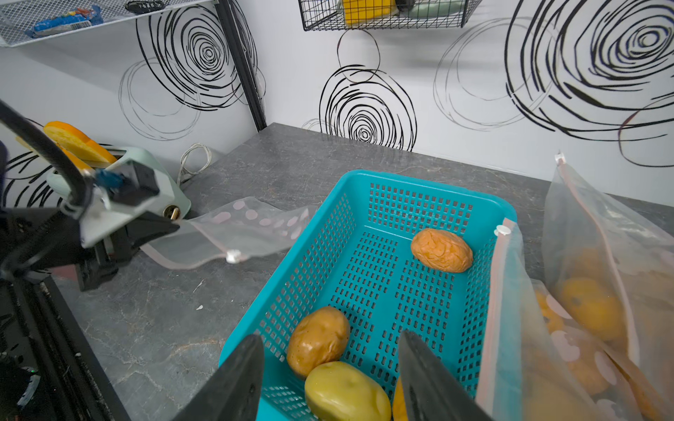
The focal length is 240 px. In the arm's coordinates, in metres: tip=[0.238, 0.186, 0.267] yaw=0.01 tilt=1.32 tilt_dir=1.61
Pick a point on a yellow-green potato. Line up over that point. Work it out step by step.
Yellow-green potato: at (347, 394)
Going straight down, the gripper lands: below the picture
Offset right in the picture ≈ -0.010 m
Offset up in the picture ≈ 0.027 m
Picture right, in the arm's axes = (cos(yaw), sin(yaw)) = (cos(0.01), sin(0.01)) = (1.000, 0.010)
Picture up, in the arm's axes = (-sin(yaw), cos(yaw)) = (-0.010, 1.000)
Move = offset right * picture right + offset up * picture up = -0.010 * (1.000, 0.010) + 0.027 * (-0.010, 1.000) = (-0.010, 0.027) m
Goal = tip + move = (0.238, 0.186) + (-0.010, 0.027) = (0.228, 0.213) m
Distance to move = sqrt((-0.010)^2 + 0.027^2) = 0.029 m
Lined up before moving (within 0.02 m)? 0.029 >= 0.02, so no
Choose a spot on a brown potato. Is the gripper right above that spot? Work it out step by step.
Brown potato: at (317, 339)
Going straight down, the gripper lands: below the picture
Offset right in the picture ≈ -0.044 m
Offset up in the picture ≈ 0.082 m
Picture right, in the arm's axes = (cos(yaw), sin(yaw)) = (cos(0.01), sin(0.01)) = (1.000, 0.010)
Picture up, in the arm's axes = (-sin(yaw), cos(yaw)) = (-0.010, 1.000)
Move = offset right * picture right + offset up * picture up = -0.044 * (1.000, 0.010) + 0.082 * (-0.010, 1.000) = (-0.045, 0.082) m
Goal = tip + move = (0.238, 0.186) + (-0.045, 0.082) = (0.193, 0.268) m
Distance to move = sqrt((-0.045)^2 + 0.082^2) = 0.094 m
Lined up (within 0.02 m)? 0.094 >= 0.02, so no
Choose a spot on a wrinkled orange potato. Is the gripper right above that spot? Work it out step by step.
Wrinkled orange potato: at (441, 249)
Going straight down, the gripper lands: below the picture
Offset right in the picture ≈ 0.141 m
Offset up in the picture ≈ 0.197 m
Picture right, in the arm's axes = (cos(yaw), sin(yaw)) = (cos(0.01), sin(0.01)) = (1.000, 0.010)
Picture up, in the arm's axes = (-sin(yaw), cos(yaw)) = (-0.010, 1.000)
Move = offset right * picture right + offset up * picture up = 0.141 * (1.000, 0.010) + 0.197 * (-0.010, 1.000) = (0.139, 0.198) m
Goal = tip + move = (0.238, 0.186) + (0.139, 0.198) = (0.377, 0.384) m
Distance to move = sqrt(0.139^2 + 0.198^2) = 0.242 m
Lined up (within 0.02 m)? 0.242 >= 0.02, so no
